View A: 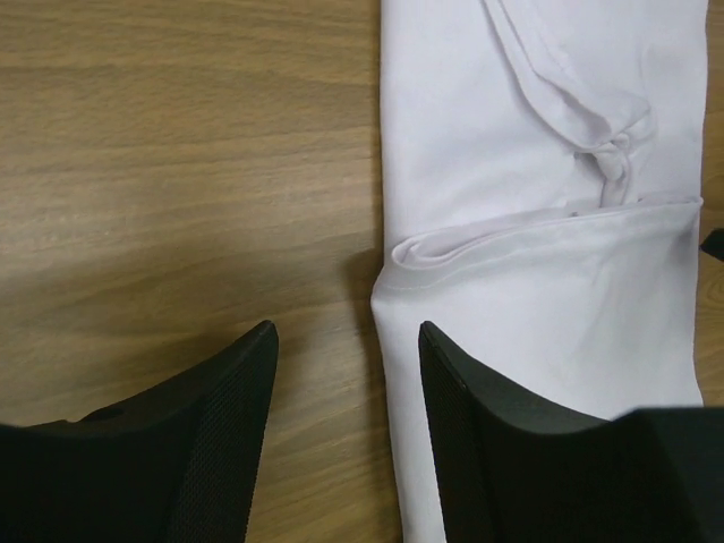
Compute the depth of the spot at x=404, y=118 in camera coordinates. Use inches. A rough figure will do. 7
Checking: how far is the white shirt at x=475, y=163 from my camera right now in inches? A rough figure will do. 8
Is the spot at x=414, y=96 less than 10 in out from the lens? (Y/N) Y
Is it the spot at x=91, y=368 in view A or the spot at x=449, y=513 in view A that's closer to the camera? spot at x=449, y=513 in view A
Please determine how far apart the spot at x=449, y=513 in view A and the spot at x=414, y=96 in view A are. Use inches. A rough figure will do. 6
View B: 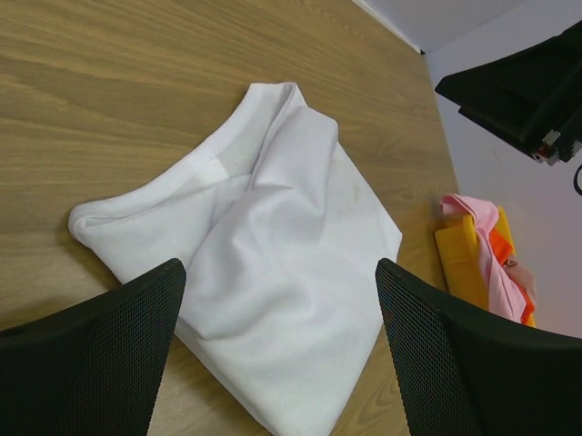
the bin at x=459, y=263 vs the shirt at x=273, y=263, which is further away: bin
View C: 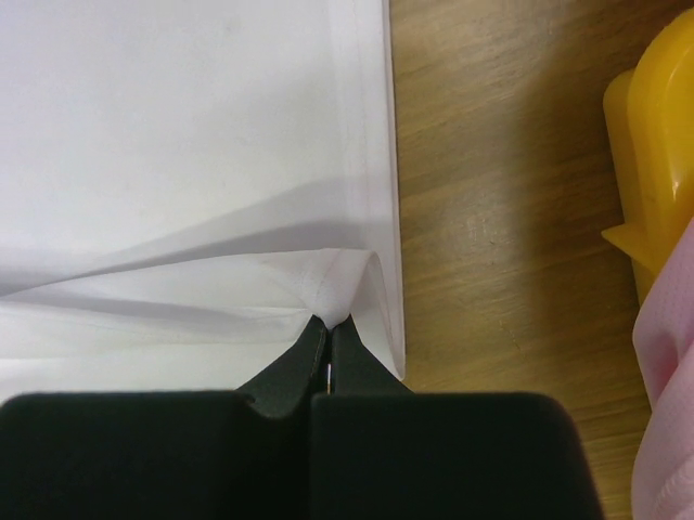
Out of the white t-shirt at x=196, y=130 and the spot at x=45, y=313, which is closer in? white t-shirt at x=196, y=130
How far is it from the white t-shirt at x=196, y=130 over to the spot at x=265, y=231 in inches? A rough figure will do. 2
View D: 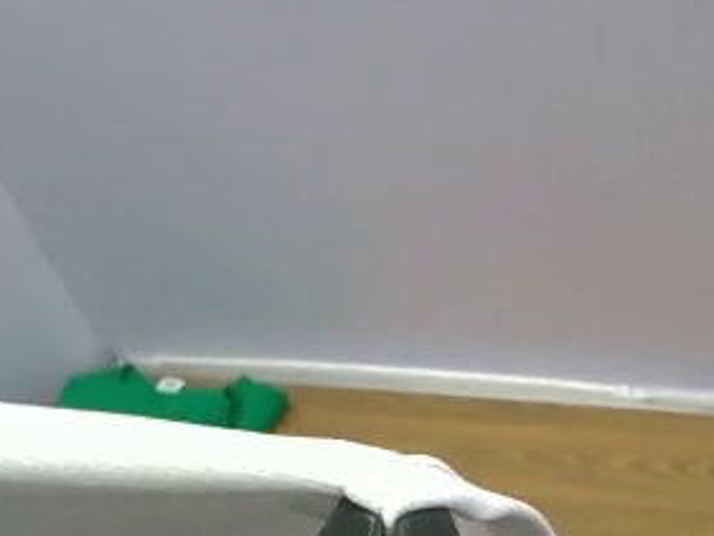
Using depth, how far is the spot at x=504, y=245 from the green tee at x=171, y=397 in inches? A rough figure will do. 16
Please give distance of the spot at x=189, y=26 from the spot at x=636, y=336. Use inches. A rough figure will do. 18
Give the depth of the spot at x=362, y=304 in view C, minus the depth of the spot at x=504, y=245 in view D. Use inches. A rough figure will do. -26
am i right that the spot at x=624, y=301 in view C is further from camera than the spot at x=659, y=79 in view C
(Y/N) Y
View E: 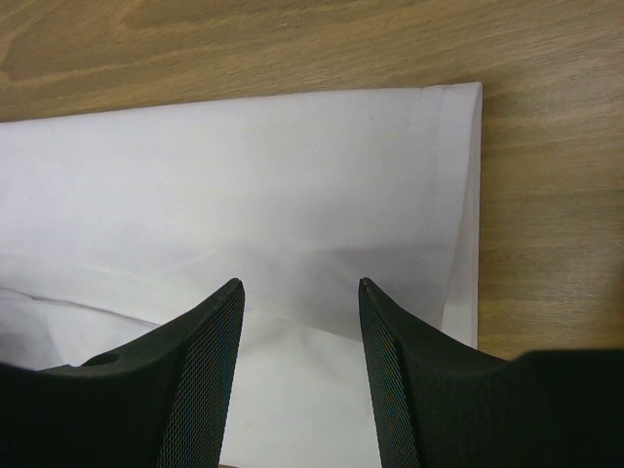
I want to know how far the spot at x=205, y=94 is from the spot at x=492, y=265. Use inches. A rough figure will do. 6
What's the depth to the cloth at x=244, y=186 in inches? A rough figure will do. 7
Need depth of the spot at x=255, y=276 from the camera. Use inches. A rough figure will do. 8
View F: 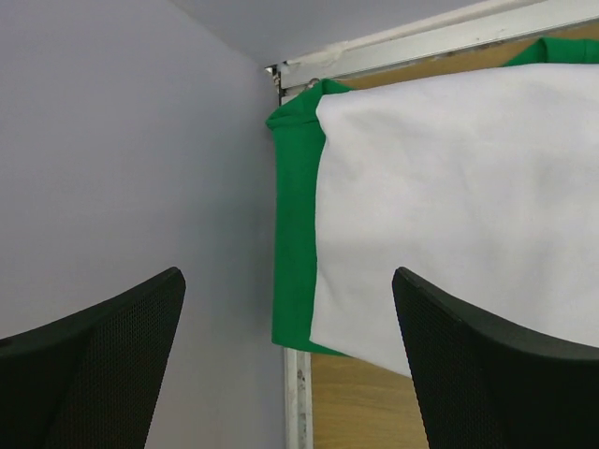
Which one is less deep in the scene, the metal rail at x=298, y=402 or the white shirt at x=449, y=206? white shirt
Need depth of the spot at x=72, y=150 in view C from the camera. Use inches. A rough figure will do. 7
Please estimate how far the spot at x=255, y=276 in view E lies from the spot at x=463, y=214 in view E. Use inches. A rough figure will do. 4
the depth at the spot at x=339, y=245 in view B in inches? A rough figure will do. 12
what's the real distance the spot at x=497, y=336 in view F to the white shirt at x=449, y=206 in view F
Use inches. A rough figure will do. 6
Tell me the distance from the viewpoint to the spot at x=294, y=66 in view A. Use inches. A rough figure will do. 7
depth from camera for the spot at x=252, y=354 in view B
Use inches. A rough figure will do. 8
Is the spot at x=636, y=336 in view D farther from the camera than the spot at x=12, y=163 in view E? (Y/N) Y
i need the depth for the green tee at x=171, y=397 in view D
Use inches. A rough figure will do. 41
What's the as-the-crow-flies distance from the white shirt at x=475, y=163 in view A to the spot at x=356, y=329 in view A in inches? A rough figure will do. 4
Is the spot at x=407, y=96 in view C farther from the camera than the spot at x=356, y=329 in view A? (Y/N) N
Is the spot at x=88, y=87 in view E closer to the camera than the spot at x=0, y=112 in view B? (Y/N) N
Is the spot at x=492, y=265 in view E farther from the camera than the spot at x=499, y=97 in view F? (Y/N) N
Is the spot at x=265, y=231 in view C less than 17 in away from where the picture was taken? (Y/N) Y
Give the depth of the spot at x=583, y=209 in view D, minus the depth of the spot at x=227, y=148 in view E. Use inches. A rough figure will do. 24
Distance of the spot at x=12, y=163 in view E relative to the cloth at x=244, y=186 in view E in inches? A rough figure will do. 7
